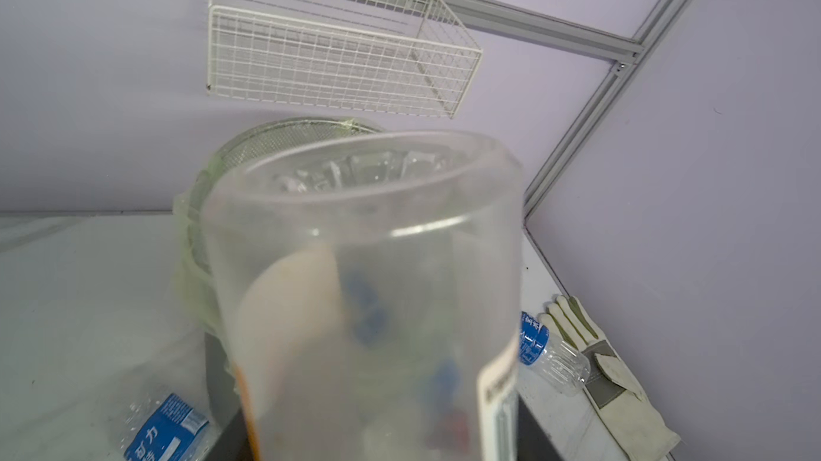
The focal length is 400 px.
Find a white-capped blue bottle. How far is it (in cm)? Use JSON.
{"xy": [547, 354], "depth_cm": 63.0}
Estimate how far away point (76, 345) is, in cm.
45.9
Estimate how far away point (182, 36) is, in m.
0.483
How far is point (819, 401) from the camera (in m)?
0.510
